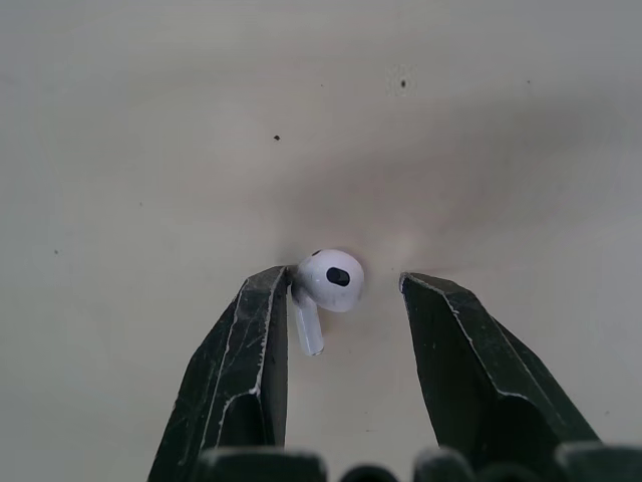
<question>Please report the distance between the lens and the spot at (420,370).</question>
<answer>8.8 centimeters</answer>
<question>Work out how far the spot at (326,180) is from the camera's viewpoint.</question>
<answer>10.7 centimeters</answer>
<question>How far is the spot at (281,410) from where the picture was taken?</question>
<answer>7.3 centimeters</answer>
